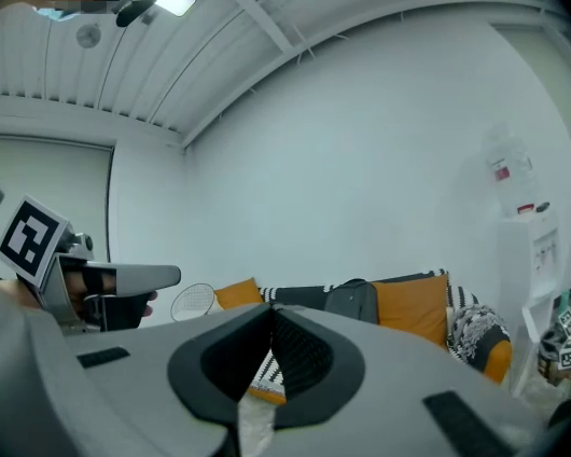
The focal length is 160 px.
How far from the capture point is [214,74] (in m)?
1.25

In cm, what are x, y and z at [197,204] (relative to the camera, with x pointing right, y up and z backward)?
(-116.5, 32.1, -196.6)

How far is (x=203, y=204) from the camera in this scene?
6.237 ft

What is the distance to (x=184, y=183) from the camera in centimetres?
196.7

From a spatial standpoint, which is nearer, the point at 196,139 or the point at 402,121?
the point at 402,121

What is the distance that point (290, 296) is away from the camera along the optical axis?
50.21 inches

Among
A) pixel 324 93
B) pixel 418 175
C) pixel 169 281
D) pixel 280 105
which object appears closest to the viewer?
pixel 169 281

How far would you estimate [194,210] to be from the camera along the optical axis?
2.00 meters

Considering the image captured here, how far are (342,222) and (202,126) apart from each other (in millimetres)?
2059

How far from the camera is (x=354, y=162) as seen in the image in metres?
1.06

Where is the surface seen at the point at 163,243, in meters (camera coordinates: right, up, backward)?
(-1.425, -0.182, -1.605)

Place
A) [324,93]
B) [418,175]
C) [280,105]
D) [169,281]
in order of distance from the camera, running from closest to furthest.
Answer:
[169,281] < [418,175] < [324,93] < [280,105]

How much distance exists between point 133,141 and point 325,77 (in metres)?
2.28

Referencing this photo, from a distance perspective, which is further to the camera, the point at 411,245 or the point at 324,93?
the point at 324,93

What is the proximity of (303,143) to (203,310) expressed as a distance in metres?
1.91

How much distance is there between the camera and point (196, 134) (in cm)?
184.8

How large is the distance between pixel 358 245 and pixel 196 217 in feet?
6.31

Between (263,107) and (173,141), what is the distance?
1446mm

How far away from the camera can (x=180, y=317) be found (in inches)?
57.30

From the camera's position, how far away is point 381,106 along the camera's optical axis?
0.92m

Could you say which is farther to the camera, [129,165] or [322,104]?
[129,165]

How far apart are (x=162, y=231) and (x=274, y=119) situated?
1.76 m

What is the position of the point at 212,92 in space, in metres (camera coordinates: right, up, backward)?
(-0.837, 1.631, -1.466)
